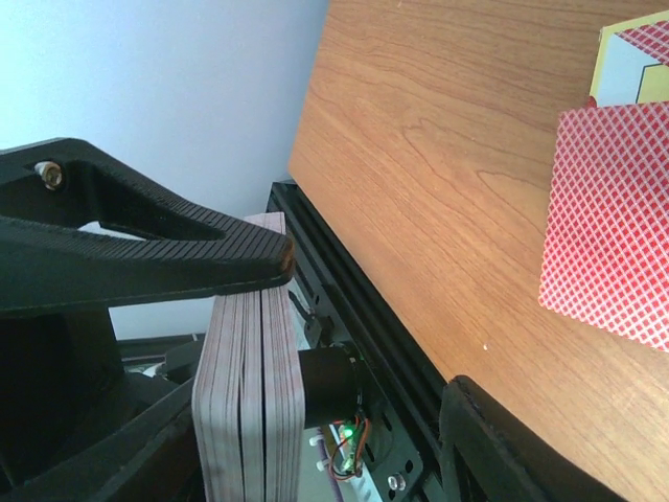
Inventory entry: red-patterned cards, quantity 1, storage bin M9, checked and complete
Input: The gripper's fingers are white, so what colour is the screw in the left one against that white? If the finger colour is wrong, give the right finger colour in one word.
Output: Black
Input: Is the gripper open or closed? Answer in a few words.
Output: Open, fingers apart
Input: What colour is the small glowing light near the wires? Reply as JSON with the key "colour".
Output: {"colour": "green"}
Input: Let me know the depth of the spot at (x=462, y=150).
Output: 25.4 centimeters
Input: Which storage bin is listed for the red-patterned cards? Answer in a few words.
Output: Bin M9
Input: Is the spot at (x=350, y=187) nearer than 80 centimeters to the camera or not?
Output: yes
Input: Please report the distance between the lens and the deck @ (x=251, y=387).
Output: 5.8 centimeters
